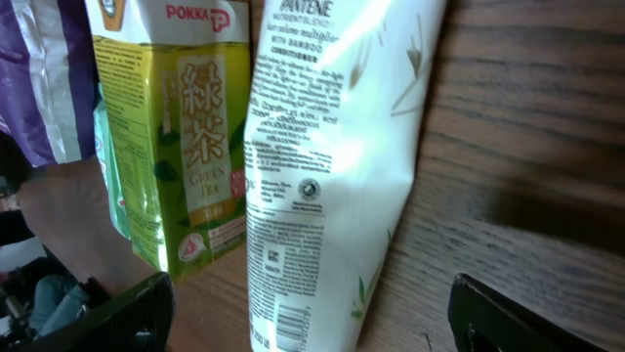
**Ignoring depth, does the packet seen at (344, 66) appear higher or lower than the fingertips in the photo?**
The packet seen at (344, 66) is higher in the photo.

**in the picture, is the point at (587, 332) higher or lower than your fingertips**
In the picture, the point at (587, 332) appears lower than the fingertips.

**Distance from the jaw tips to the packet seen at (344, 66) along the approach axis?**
The packet seen at (344, 66): 3.2 cm.

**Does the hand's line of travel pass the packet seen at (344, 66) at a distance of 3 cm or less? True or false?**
false

